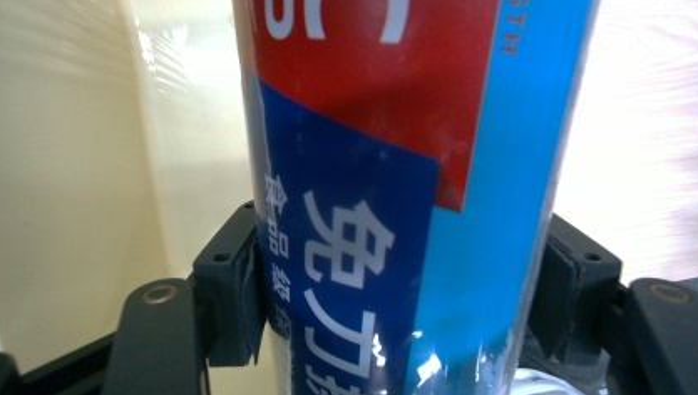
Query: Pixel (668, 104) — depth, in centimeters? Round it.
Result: 35 cm
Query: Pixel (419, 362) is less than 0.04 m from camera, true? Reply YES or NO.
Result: NO
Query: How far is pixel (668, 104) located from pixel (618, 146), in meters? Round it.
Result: 0.07 m
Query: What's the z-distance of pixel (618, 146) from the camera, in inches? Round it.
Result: 13 in
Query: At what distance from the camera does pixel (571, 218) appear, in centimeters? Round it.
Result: 35 cm
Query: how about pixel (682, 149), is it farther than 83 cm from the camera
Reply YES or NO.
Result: NO
